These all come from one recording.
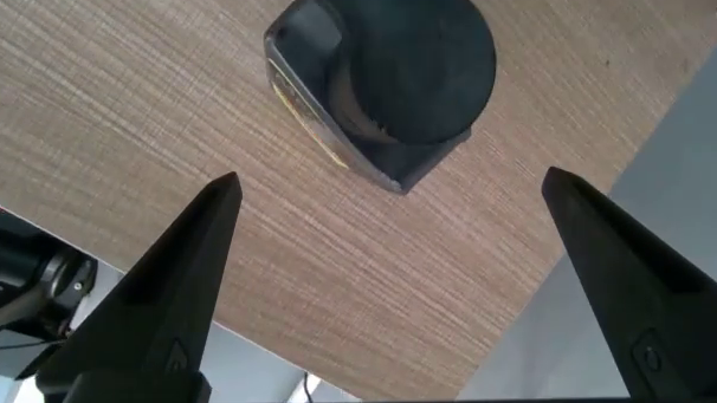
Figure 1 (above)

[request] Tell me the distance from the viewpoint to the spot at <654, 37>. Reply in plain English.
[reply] In this image, the depth of the spot at <654, 37> is roughly 23.7 cm.
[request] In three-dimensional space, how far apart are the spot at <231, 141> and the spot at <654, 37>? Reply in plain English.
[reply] The distance of the spot at <231, 141> from the spot at <654, 37> is about 26.1 cm.
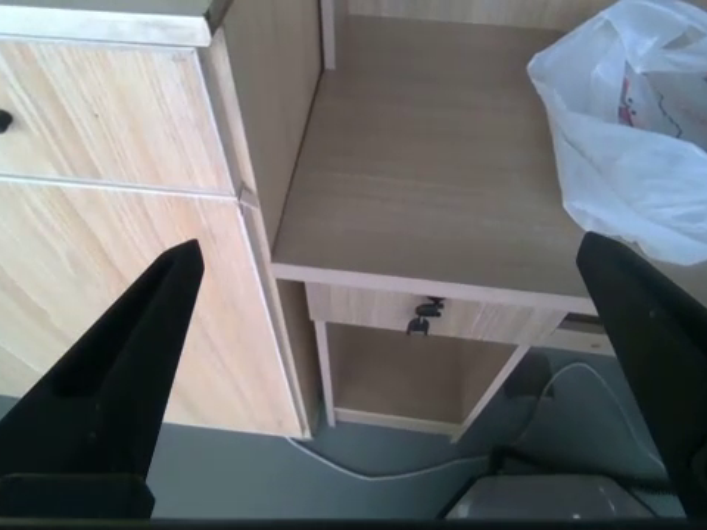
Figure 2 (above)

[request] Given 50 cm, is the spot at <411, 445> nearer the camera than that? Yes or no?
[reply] No.
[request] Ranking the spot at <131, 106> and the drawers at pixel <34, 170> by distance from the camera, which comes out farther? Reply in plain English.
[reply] Between the drawers at pixel <34, 170> and the spot at <131, 106>, the one that lies farther from the camera is the drawers at pixel <34, 170>.
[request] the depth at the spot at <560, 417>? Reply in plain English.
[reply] From the viewpoint of this photo, the spot at <560, 417> is 108.4 cm away.
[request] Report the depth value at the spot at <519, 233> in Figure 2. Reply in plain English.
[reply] The photo places the spot at <519, 233> in Figure 2 at a depth of 51.1 cm.
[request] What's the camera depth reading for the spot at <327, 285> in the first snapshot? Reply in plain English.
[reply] In camera coordinates, the spot at <327, 285> in the first snapshot has a depth of 21.0 cm.
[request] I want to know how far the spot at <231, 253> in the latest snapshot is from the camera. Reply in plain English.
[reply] The distance between the lens and the spot at <231, 253> in the latest snapshot is 45.1 cm.
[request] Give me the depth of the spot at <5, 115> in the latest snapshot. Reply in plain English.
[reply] Relative to the camera, the spot at <5, 115> in the latest snapshot sits at a depth of 33.7 cm.
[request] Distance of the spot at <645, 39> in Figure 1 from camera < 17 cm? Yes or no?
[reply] No.
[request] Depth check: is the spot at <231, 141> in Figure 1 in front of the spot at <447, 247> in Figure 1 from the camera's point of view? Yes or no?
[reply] Yes.
